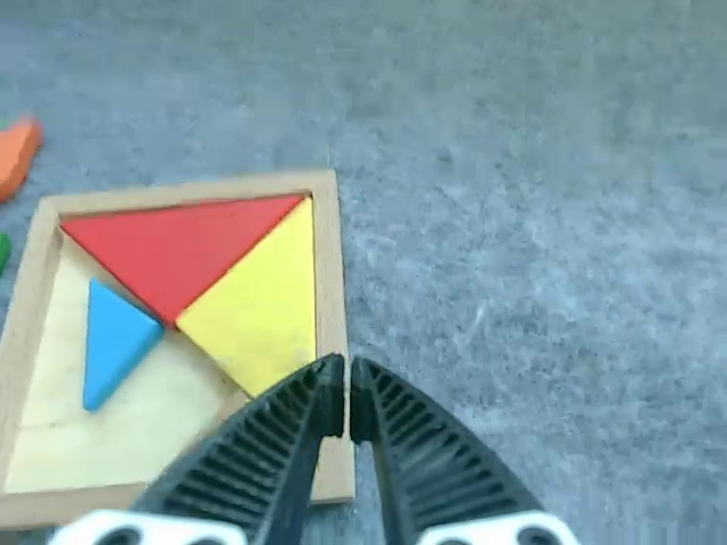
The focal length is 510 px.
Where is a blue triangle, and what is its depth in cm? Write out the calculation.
Position in the image: (122, 334)
Opposite edges: (87, 345), (150, 348)
Size in the image = √((150 − 87)² + (348 − 345)²) = 63 px
Actual size ≈ 2.1 cm
Distance from the camera = focal length × actual size ÷ size in the image = 510 × 2.1 ÷ 63 = 17.0 cm
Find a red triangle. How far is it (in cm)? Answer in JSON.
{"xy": [167, 254], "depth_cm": 18.7}
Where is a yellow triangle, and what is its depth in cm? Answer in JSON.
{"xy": [253, 320], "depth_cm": 17.3}
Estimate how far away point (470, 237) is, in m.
0.19
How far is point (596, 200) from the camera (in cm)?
19.9
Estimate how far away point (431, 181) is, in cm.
20.8
